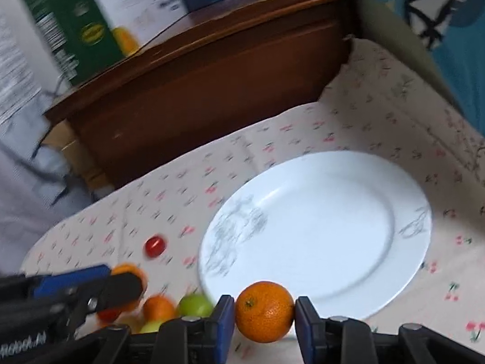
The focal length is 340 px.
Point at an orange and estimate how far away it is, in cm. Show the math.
Position in the image: (263, 307)
Edge pixels: (264, 281), (264, 342)
Size in pixels = 342 - 281 = 61 px
True size ≈ 2.7 cm
Distance = focal length * true size / size in pixels = 340 * 2.7 / 61 = 15.0 cm
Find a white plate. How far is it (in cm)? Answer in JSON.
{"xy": [336, 227], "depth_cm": 29.2}
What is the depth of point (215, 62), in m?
0.419
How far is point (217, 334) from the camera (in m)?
0.102
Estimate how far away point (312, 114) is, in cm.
43.6
